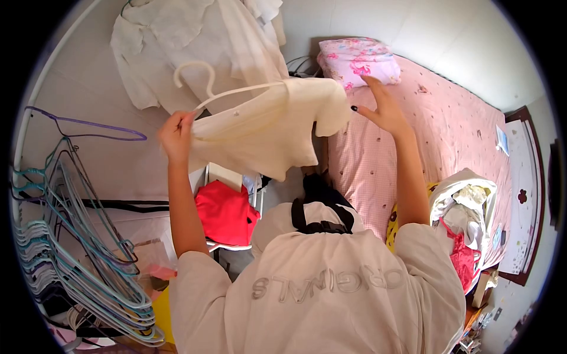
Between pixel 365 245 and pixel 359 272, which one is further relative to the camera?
pixel 365 245

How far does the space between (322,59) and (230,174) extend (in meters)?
0.841

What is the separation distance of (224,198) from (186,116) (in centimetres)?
68.9

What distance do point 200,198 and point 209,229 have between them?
0.180 m

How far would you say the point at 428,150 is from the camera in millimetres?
726

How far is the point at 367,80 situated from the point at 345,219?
1.034ft

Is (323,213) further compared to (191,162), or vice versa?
(191,162)

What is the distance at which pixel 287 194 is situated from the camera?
134.2cm

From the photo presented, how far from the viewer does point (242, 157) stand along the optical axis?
0.460 m

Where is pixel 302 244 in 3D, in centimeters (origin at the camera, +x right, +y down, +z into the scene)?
(2.6, 9.2, 26.7)

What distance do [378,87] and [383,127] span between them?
8.2 cm

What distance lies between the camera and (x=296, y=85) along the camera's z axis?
0.256 meters

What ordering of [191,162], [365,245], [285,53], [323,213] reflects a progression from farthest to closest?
[285,53] > [191,162] > [323,213] > [365,245]

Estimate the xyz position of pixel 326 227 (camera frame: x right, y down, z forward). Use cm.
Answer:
(8.7, 9.0, 37.0)

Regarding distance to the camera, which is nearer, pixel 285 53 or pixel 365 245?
pixel 365 245

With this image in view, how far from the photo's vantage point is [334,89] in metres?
0.282

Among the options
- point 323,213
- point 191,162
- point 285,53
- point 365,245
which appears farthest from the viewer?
point 285,53

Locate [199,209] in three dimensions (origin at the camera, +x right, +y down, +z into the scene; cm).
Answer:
(-45.6, 13.0, 88.9)

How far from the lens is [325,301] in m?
0.153

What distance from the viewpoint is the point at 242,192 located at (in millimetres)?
958

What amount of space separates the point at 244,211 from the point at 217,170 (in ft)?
1.145

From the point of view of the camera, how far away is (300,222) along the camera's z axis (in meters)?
0.402

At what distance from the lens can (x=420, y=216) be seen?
0.956 ft
